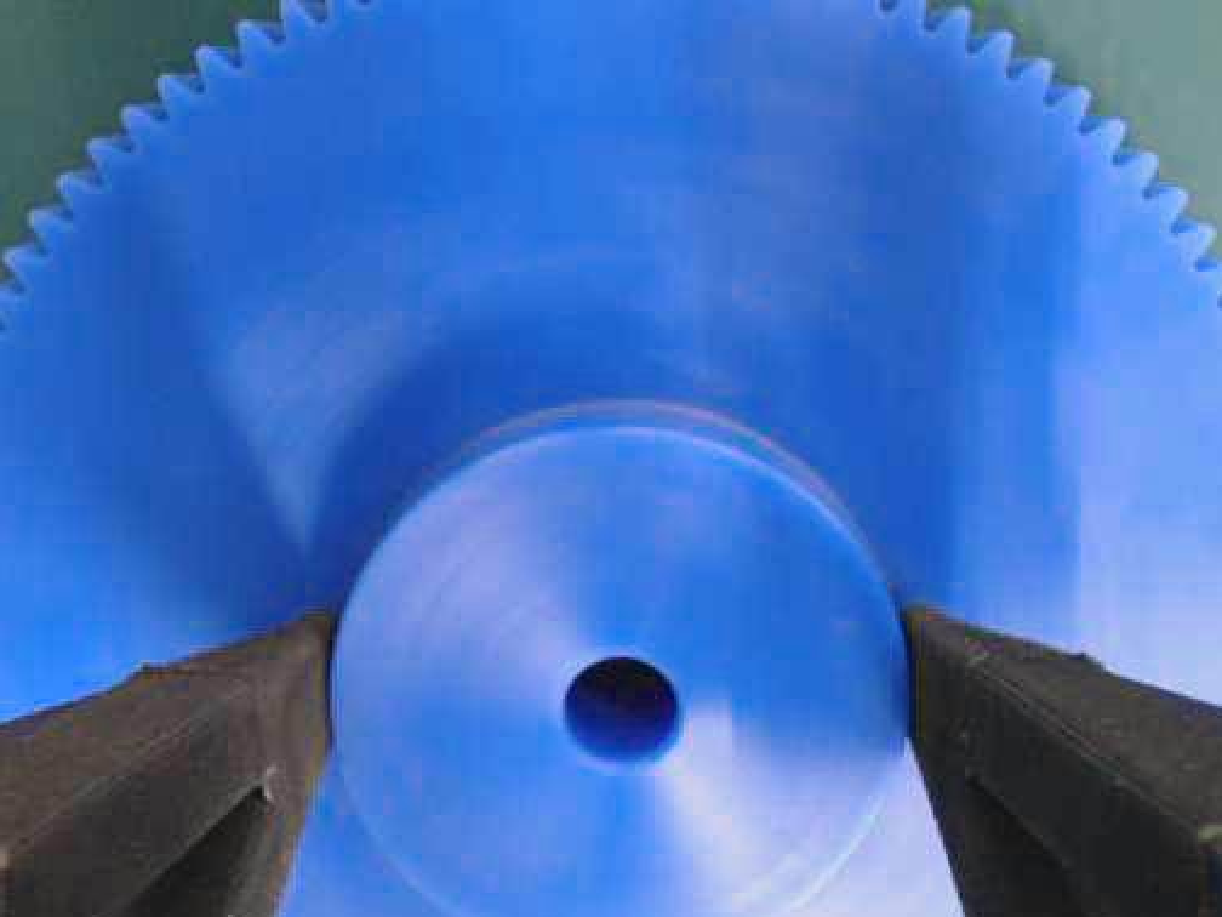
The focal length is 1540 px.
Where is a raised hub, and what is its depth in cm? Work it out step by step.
Location: (624, 828)
Edge pixels: (333, 685), (905, 685)
Size in pixels = 905 - 333 = 572 px
Real size ~ 6.0 cm
Depth = focal length * real size / size in pixels = 1540 * 6.0 / 572 = 16.2 cm
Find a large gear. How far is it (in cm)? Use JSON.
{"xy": [648, 319], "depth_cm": 15.9}
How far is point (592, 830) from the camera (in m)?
0.165
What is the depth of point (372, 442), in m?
0.162
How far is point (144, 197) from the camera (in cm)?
15.5
